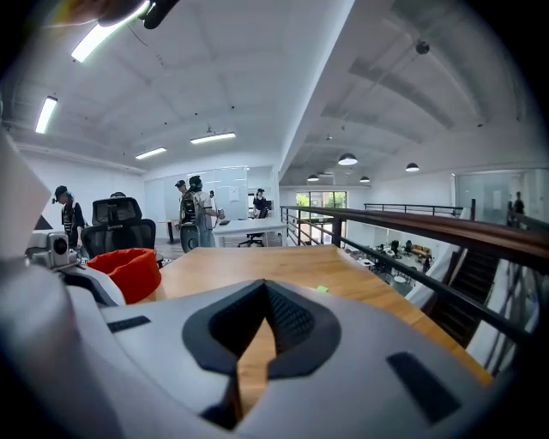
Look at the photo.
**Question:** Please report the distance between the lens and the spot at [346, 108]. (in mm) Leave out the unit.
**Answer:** 2251

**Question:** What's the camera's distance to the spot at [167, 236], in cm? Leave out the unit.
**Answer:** 401.6

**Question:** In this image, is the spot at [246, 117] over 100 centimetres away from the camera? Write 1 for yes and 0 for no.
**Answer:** 1

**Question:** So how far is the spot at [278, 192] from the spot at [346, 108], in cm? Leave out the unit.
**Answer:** 303.4

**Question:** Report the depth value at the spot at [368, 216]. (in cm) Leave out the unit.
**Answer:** 59.9

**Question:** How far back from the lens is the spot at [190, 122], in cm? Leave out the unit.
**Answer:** 286.0

